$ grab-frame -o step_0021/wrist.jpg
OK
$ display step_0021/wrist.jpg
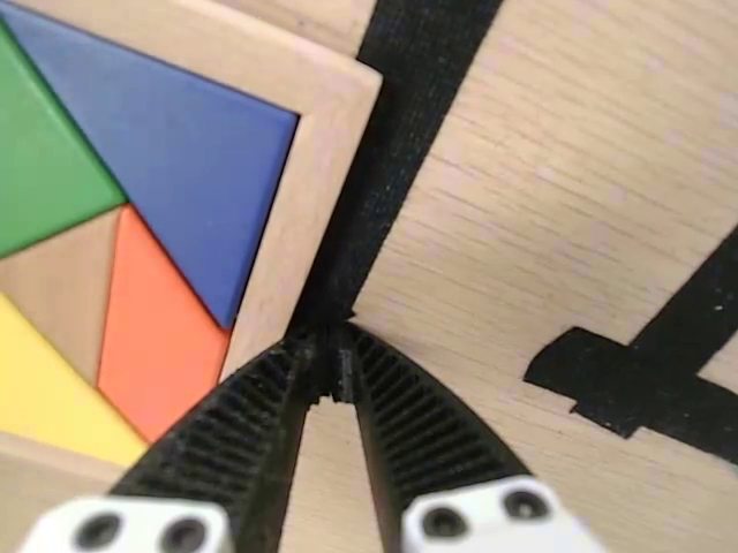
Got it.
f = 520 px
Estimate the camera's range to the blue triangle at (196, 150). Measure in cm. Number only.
8.9
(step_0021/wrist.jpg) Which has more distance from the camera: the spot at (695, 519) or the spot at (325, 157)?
spot at (695, 519)
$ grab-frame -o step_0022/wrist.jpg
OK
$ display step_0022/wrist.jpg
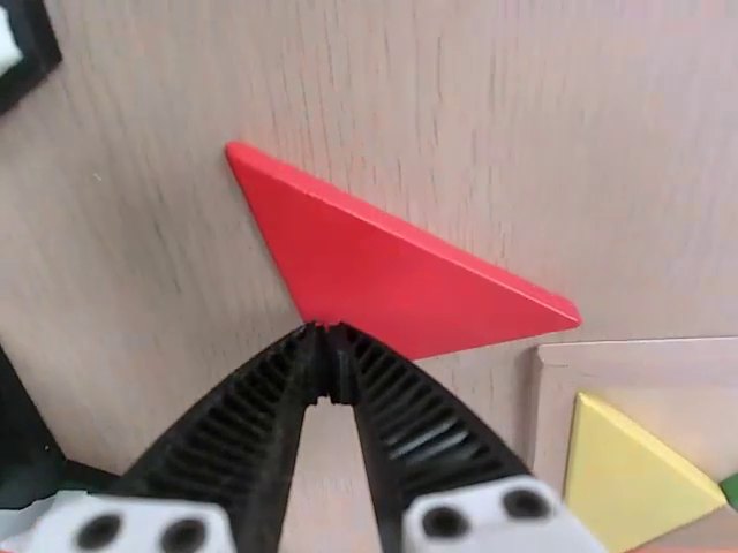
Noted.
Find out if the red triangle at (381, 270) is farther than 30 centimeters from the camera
No.
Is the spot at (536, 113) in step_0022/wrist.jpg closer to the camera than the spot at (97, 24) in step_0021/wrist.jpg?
No.
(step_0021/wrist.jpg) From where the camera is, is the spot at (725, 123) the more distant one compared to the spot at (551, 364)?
No.
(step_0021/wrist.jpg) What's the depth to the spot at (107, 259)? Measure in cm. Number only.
10.2
